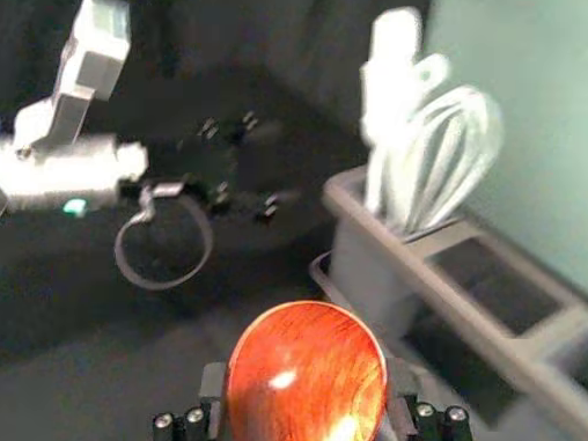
Input: Which is nearest the camera out of the point at [74, 122] and the point at [87, 22]?
Output: the point at [87, 22]
Input: How far are the point at [87, 22] and the point at [71, 200] from each other?
Output: 0.153 metres
Input: distance camera the point at [71, 200]
Output: 0.354 metres
Input: Which of the point at [12, 408] and the point at [575, 332] is at the greater distance from the camera?
Output: the point at [12, 408]
